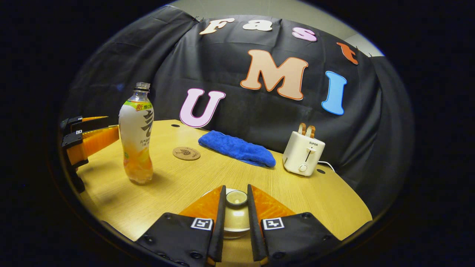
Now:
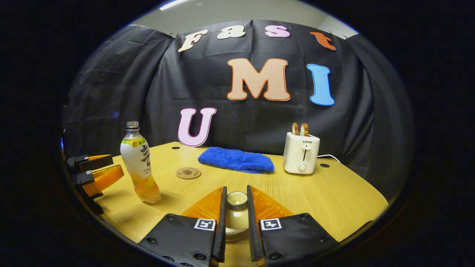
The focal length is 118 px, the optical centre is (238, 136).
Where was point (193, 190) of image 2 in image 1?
[190, 173]
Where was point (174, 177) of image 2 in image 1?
[171, 156]
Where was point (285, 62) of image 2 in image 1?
[305, 63]
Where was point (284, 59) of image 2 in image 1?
[305, 60]
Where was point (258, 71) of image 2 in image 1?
[277, 66]
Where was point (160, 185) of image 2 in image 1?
[154, 162]
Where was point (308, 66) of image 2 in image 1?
[327, 72]
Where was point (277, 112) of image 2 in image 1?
[287, 109]
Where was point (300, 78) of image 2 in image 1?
[316, 81]
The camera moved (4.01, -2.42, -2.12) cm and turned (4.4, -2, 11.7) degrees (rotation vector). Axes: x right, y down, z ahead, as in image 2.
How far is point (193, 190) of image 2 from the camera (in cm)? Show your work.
In image 1: (190, 173)
Lens distortion: too large to triangulate
Estimated depth ≈ 29.6 cm
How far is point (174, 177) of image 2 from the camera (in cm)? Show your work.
In image 1: (171, 156)
Lens distortion: too large to triangulate
Estimated depth ≈ 35.1 cm
